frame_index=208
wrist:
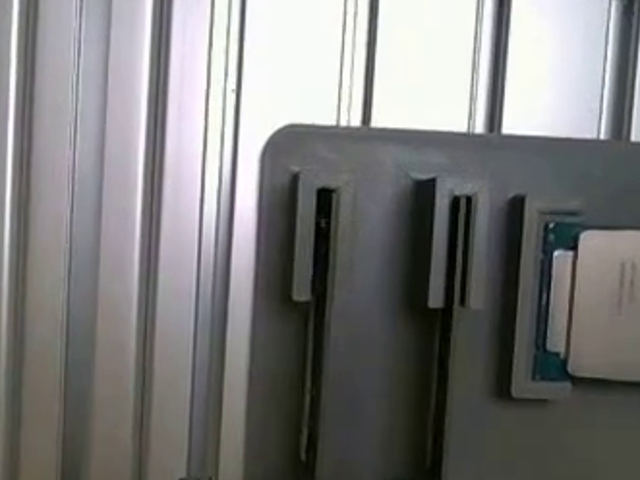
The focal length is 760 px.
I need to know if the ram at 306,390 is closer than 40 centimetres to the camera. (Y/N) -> Y
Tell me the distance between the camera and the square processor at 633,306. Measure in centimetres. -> 22.0 centimetres
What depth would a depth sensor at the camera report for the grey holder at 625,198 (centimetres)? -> 23.5 centimetres
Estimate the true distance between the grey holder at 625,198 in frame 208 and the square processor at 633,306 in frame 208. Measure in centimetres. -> 3.4 centimetres
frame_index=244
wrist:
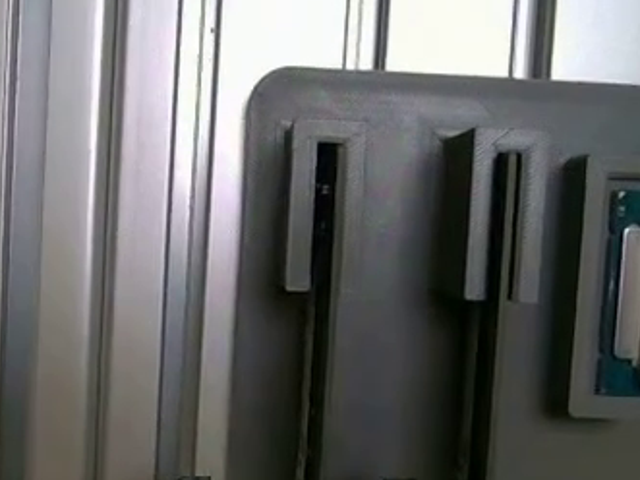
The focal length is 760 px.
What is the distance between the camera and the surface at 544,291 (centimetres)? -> 18.1 centimetres
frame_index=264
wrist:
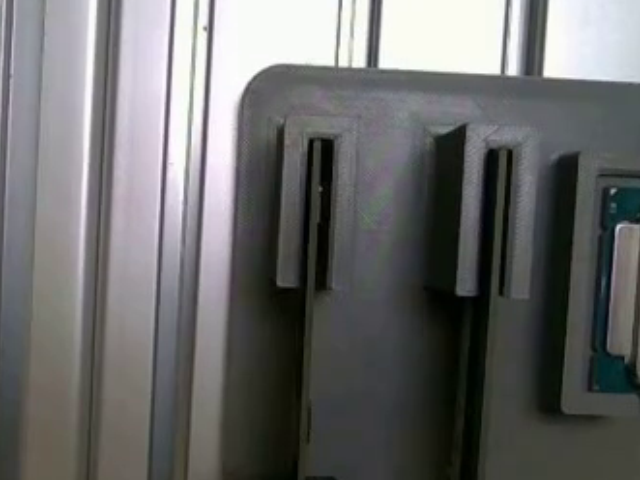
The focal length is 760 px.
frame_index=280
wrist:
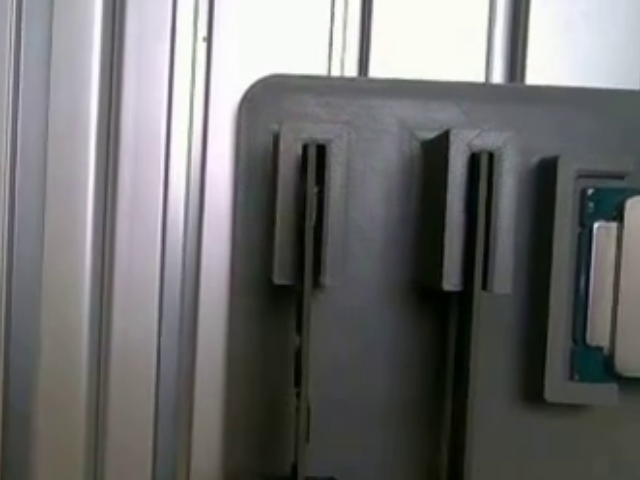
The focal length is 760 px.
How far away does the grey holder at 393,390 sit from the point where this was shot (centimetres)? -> 18.7 centimetres
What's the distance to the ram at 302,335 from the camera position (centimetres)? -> 18.0 centimetres
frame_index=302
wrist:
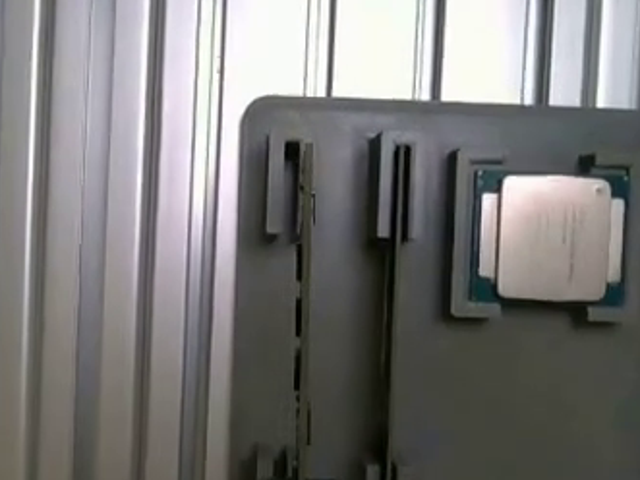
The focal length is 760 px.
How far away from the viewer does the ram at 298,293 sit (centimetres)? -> 27.0 centimetres
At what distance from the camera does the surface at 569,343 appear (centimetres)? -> 27.9 centimetres
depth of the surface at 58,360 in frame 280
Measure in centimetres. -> 18.5 centimetres
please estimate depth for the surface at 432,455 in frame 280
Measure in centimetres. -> 18.8 centimetres
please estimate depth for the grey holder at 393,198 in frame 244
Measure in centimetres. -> 17.8 centimetres
